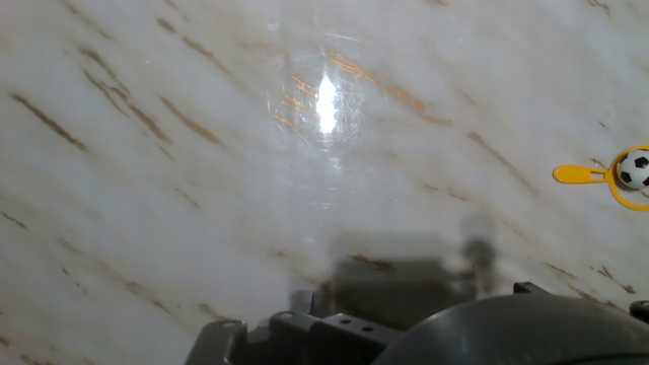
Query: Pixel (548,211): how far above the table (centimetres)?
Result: 0.0 cm
